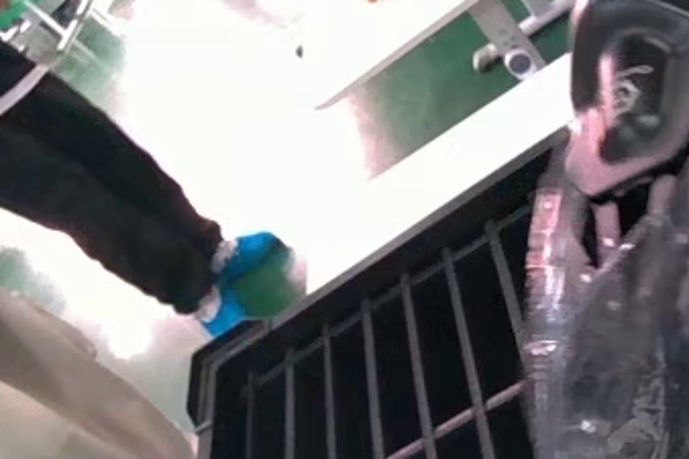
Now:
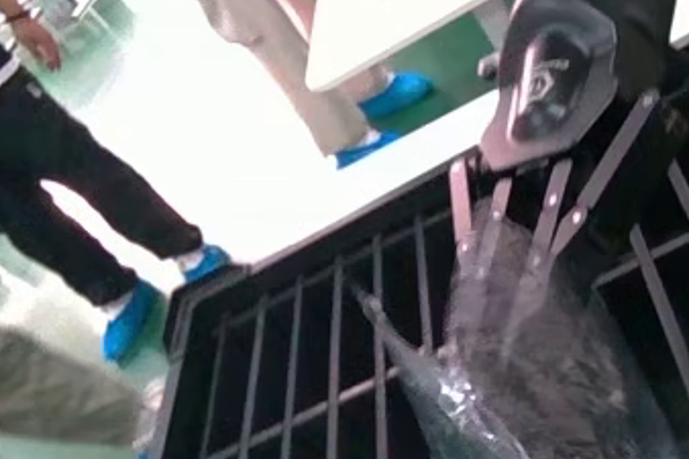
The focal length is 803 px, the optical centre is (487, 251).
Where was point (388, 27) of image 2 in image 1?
[385, 35]
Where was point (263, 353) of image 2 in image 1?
[298, 414]
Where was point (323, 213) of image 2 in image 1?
[339, 244]
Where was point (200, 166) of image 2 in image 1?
[203, 189]
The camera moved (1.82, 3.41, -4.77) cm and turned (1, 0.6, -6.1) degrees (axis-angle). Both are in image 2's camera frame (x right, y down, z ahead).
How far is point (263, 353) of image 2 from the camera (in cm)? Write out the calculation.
Same point in image 1: (298, 414)
Lens distortion: small
With the camera's turn undone = (298, 414) rotated by (-1, -0.6, 6.1) degrees = (271, 407)
Parallax in y = 407 − 353 = 54 px
Pixels from centre = 407 − 251 = 156 px
Depth = (focal length × move down − pixels from centre × move ahead) ÷ parallax = (803 × 3.41 − 156 × (-4.77)) ÷ 54 = (2738.23 − (-744.12)) ÷ 54 = 3482.35 ÷ 54 = 64.5 cm
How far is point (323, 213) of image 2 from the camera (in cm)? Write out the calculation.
Same point in image 1: (339, 244)
Lens distortion: small
With the camera's turn undone = (339, 244) rotated by (-1, -0.6, 6.1) degrees = (331, 242)
Parallax in y = 242 − 213 = 29 px
Pixels from centre = 242 − 251 = -9 px
Depth = (focal length × move down − pixels from centre × move ahead) ÷ parallax = (803 × 3.41 − (-9) × (-4.77)) ÷ 29 = (2738.23 − 42.93) ÷ 29 = 2695.3 ÷ 29 = 92.9 cm
